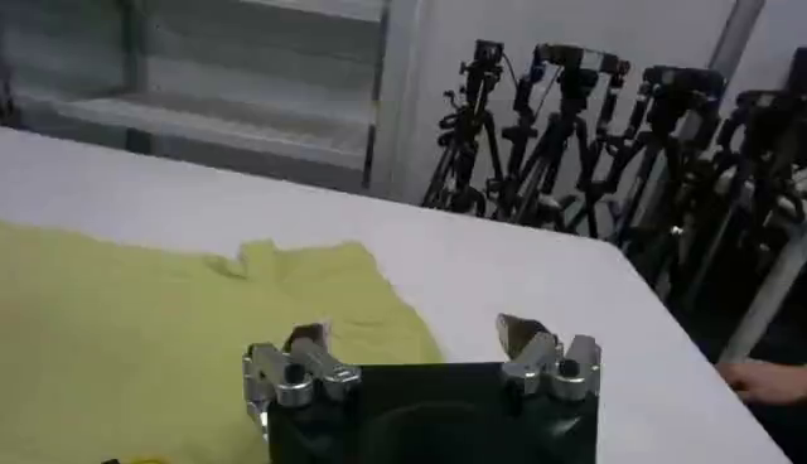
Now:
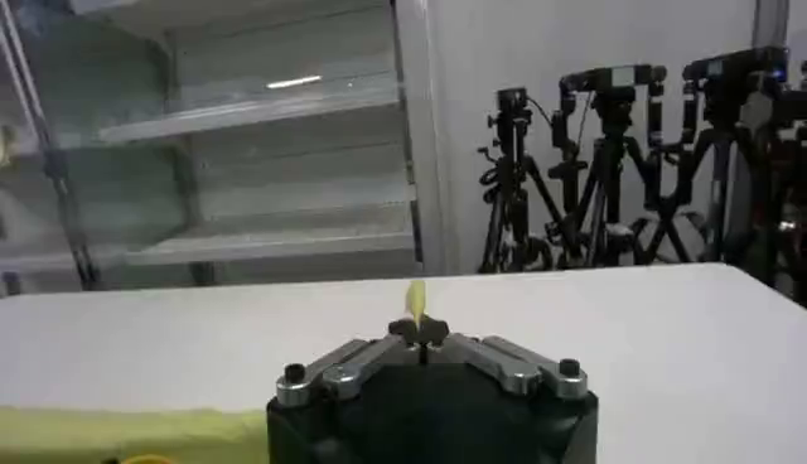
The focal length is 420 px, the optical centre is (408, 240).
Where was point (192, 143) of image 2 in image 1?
[148, 0]
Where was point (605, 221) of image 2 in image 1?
[539, 190]
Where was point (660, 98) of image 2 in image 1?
[617, 91]
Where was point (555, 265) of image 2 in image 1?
[487, 217]
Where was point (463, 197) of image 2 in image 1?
[420, 134]
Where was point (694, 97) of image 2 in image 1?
[645, 99]
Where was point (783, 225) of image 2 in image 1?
[674, 229]
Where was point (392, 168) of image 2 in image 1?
[358, 87]
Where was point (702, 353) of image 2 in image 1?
[566, 301]
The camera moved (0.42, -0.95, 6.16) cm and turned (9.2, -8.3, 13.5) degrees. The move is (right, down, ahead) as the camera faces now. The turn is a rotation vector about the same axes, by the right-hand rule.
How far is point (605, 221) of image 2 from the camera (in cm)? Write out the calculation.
In image 1: (539, 190)
Lens distortion: small
Corrected for the turn = (539, 190) rotated by (-9.2, 8.3, -13.5) degrees = (599, 218)
Shift in x = 599 - 605 = -6 px, too small to triangulate
Estimated depth ≈ 113.0 cm
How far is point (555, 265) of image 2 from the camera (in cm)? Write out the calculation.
In image 1: (487, 217)
Lens distortion: small
Corrected for the turn = (487, 217) rotated by (-9.2, 8.3, -13.5) degrees = (552, 259)
Shift in y = 259 - 265 = -6 px, too small to triangulate
Estimated depth ≈ 114.3 cm
